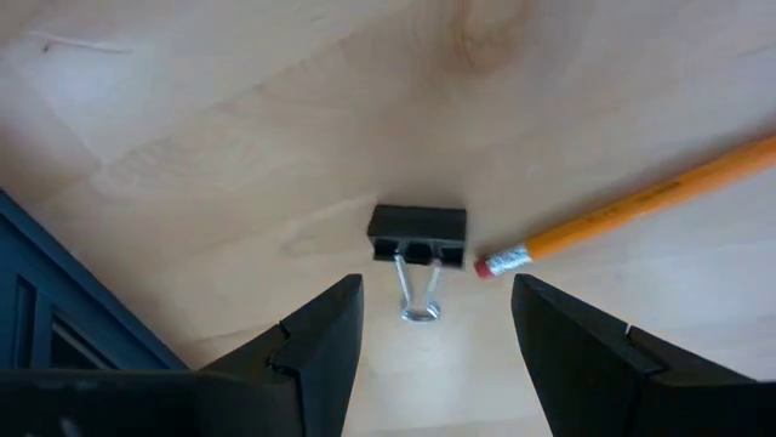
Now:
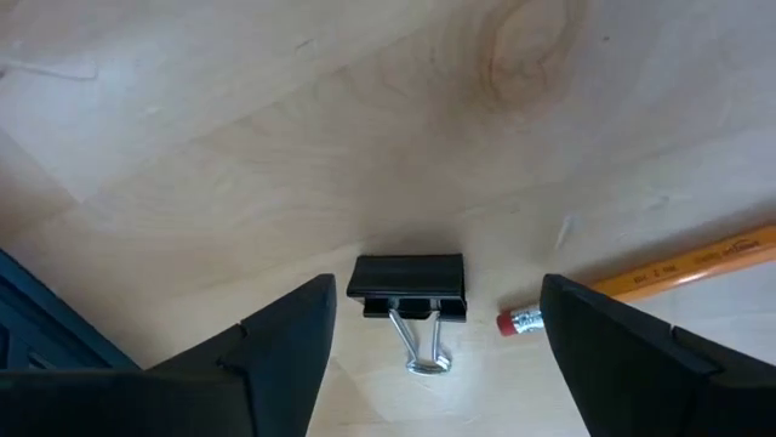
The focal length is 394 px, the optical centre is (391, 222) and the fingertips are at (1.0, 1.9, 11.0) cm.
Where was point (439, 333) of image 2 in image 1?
[434, 280]
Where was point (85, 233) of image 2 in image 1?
[105, 197]
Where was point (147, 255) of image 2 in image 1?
[162, 217]
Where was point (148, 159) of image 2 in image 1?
[169, 125]
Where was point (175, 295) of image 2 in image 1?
[186, 256]
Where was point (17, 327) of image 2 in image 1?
[43, 286]
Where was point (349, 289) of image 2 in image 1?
[369, 232]
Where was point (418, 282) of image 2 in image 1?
[424, 229]
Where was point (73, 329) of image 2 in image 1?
[91, 291]
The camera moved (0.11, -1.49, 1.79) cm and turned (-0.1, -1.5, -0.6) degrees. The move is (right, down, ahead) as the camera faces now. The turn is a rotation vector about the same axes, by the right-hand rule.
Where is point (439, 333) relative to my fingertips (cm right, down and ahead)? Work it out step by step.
Same point in image 1: (434, 280)
Lens distortion: small
With the camera's turn undone = (434, 280) rotated by (0.1, 1.5, 0.6) degrees = (444, 280)
Parallax in y = 280 - 333 = -53 px
Pixels from centre = 280 - 222 = 58 px
Depth = (focal length * move down - pixels from centre * move ahead) / parallax = (394 * (-1.49) - 58 * 1.79) / (-53) = (-587.06 - 103.82) / (-53) = -690.88 / (-53) = 13.0 cm
Right of the camera = (x - centre x) * depth / focal length = (439 - 391) * 13.0 / 394 = 1.6 cm
Down from the camera = (y - centre y) * depth / focal length = (333 - 222) * 13.0 / 394 = 3.7 cm
From the fingertips = (right, down, depth) - fingertips = (1.6, 3.7, 13.0) - (1.0, 1.9, 11.0) = (0.6, 1.8, 2.0) cm
Between the fingers? no
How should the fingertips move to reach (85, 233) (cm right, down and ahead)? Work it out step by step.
Same point in image 1: (105, 197)
Lens distortion: small
With the camera's turn undone = (105, 197) rotated by (0.1, 1.5, 0.6) degrees = (121, 194)
Parallax in y = 194 - 233 = -39 px
Pixels from centre = 194 - 222 = -28 px
Depth = (focal length * move down - pixels from centre * move ahead) / parallax = (394 * (-1.49) - (-28) * 1.79) / (-39) = (-587.06 - (-50.12)) / (-39) = -536.94 / (-39) = 13.8 cm
Right of the camera ≈ -10.9 cm
Down from the camera ≈ 0.4 cm
From the fingertips = (right, down, depth) - fingertips = (-10.9, 0.4, 13.8) - (1.0, 1.9, 11.0) = (-11.9, -1.5, 2.8) cm
Between the fingers? no
